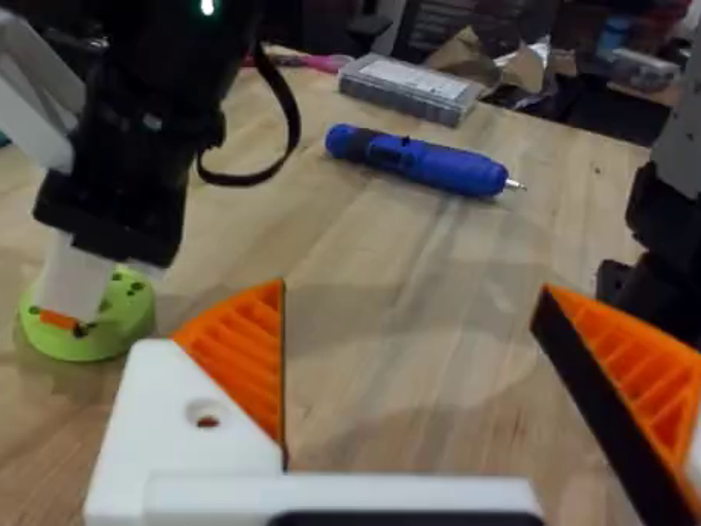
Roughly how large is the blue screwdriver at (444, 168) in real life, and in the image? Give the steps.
True size: about 23.2 cm
Opposite edges: (327, 141), (523, 186)
Size in pixels = sqrt((523 - 327)^2 + (186 - 141)^2) = 201 px
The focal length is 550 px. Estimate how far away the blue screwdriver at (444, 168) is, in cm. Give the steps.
Depth = focal length * true size / size in pixels = 550 * 23.2 / 201 = 63.5 cm
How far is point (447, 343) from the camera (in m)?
0.425
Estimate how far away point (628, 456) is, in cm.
12.6
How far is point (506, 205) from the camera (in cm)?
61.8
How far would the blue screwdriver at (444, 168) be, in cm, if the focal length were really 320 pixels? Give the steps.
Depth = focal length * true size / size in pixels = 320 * 23.2 / 201 = 36.9 cm
